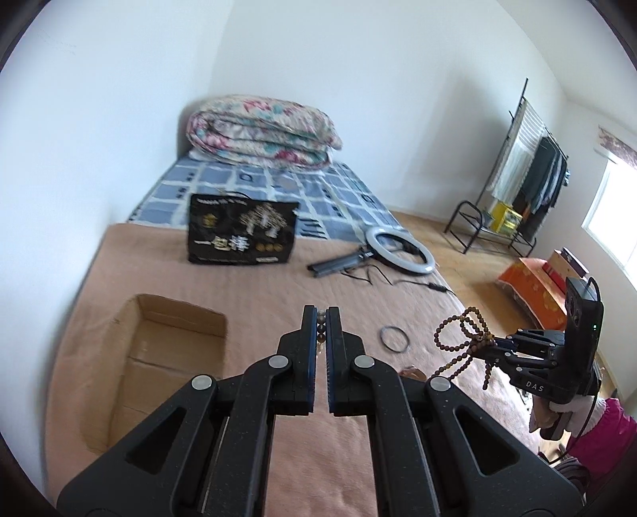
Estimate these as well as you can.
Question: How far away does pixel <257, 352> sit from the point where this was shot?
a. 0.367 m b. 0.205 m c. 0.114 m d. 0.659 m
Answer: a. 0.367 m

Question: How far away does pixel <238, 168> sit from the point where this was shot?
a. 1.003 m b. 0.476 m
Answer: a. 1.003 m

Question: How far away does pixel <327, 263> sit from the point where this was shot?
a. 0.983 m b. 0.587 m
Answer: b. 0.587 m

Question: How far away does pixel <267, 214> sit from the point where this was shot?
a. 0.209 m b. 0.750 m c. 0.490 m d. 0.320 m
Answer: c. 0.490 m

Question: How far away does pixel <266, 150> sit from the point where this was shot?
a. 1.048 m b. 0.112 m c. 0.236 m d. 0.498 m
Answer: a. 1.048 m

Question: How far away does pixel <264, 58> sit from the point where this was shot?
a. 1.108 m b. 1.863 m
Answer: a. 1.108 m

